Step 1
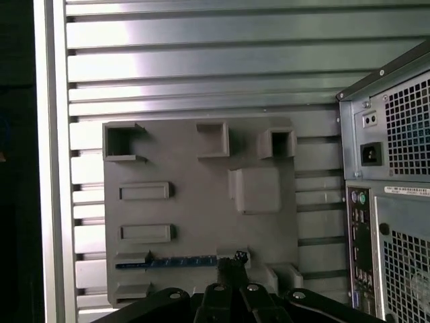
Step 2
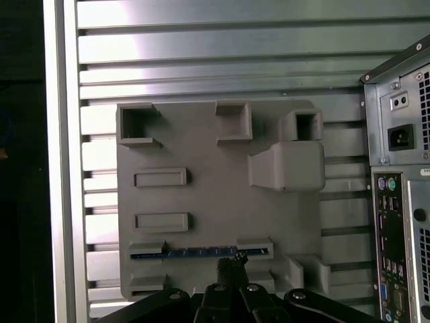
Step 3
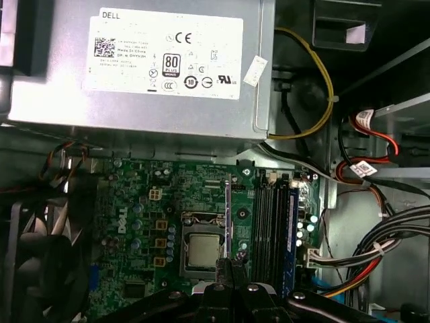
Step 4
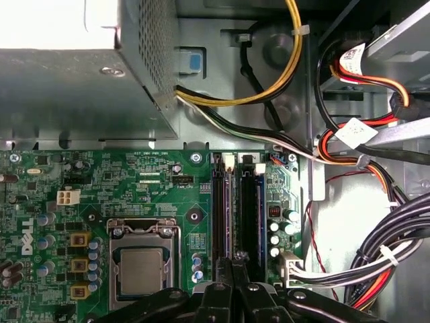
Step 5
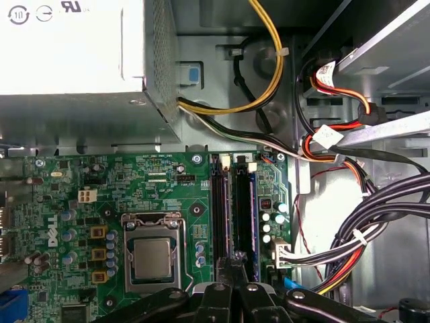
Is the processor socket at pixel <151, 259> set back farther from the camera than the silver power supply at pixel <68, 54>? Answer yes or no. Yes
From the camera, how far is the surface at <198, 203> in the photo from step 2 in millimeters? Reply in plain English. The z-distance from the camera to the surface at <198, 203> in the photo from step 2 is 283 mm.
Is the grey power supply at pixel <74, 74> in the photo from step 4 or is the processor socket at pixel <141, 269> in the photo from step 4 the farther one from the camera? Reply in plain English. Of the grey power supply at pixel <74, 74> in the photo from step 4 and the processor socket at pixel <141, 269> in the photo from step 4, the one with the larger depth is the processor socket.
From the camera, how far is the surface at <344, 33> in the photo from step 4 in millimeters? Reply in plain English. The distance from the camera to the surface at <344, 33> in the photo from step 4 comes out to 146 mm.
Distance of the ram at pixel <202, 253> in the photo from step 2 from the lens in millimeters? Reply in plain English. The camera is separated from the ram at pixel <202, 253> in the photo from step 2 by 267 mm.
